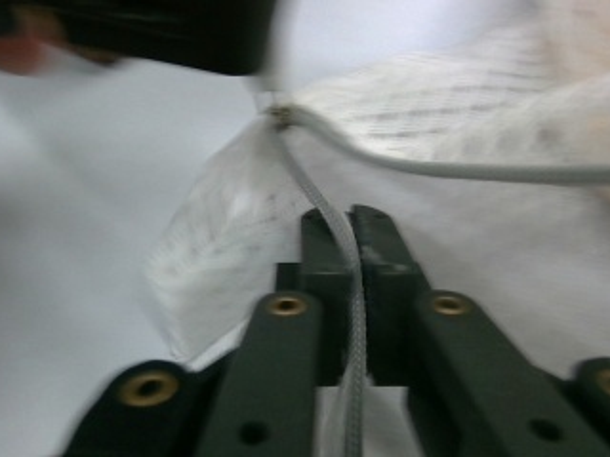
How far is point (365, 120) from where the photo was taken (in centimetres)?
16.5

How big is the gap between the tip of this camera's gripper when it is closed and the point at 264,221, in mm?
43

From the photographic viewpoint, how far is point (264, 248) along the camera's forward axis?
0.458 ft

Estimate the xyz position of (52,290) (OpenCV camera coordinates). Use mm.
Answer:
(-88, 22, 147)

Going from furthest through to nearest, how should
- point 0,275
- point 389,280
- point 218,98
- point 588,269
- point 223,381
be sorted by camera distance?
1. point 218,98
2. point 0,275
3. point 588,269
4. point 389,280
5. point 223,381

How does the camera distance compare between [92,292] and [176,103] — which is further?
[176,103]

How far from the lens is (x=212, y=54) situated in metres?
0.078

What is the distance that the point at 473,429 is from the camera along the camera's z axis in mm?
52

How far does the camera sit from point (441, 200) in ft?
0.477

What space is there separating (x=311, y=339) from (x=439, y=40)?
16.3 centimetres

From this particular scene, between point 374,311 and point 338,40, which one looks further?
point 338,40

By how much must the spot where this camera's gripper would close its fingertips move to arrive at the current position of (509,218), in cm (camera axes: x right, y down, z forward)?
(5.7, -1.2, 2.6)

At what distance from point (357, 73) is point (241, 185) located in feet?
0.237

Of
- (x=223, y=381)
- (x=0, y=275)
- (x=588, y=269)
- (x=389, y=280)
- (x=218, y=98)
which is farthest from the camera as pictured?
(x=218, y=98)

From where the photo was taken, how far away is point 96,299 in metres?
0.143

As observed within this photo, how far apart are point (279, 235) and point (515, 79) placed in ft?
0.377

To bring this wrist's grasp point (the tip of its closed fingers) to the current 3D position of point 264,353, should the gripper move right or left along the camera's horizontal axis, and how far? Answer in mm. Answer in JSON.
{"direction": "left", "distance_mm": 19}

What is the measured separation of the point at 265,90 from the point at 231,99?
15 millimetres

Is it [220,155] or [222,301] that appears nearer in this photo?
[222,301]

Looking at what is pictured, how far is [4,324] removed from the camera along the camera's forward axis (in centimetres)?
14.3

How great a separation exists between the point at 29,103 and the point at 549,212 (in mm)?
233

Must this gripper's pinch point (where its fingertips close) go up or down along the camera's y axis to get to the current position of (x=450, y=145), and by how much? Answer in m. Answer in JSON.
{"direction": "up", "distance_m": 0.039}

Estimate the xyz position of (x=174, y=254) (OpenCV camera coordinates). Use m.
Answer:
(-0.045, 0.009, 0.145)

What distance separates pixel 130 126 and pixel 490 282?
0.159 m

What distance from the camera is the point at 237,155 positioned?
165 millimetres

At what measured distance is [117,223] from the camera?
0.158m

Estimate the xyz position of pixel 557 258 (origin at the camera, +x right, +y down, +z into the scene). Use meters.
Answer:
(0.083, 0.010, 0.132)
